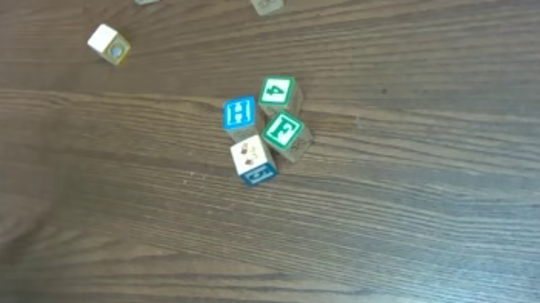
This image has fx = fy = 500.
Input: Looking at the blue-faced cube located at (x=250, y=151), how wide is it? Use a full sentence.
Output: The width across the blue-faced cube located at (x=250, y=151) works out to 3.3 cm.
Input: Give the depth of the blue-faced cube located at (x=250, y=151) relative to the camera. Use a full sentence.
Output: The picture puts the blue-faced cube located at (x=250, y=151) at a depth of 44.8 cm.
